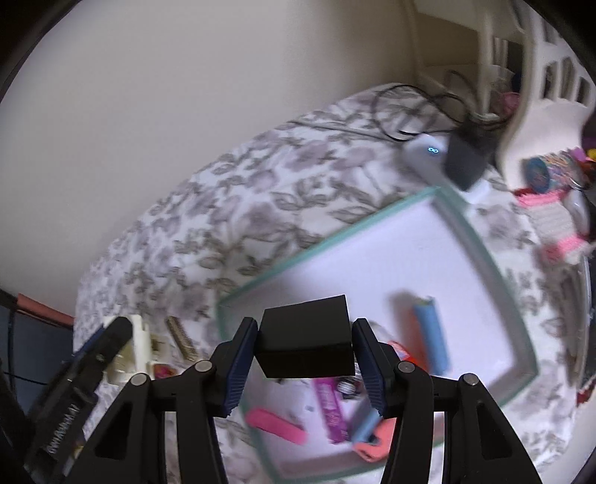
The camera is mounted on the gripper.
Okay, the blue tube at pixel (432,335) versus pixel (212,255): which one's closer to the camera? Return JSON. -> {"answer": "blue tube at pixel (432,335)"}
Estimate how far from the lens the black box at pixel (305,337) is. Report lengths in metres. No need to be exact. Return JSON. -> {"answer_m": 0.11}
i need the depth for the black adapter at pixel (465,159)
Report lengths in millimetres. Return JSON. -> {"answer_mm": 160}
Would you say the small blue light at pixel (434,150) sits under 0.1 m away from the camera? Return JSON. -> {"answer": false}
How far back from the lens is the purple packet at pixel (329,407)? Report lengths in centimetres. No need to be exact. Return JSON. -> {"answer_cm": 19}
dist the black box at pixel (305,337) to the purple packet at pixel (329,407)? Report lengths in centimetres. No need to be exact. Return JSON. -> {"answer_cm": 13}
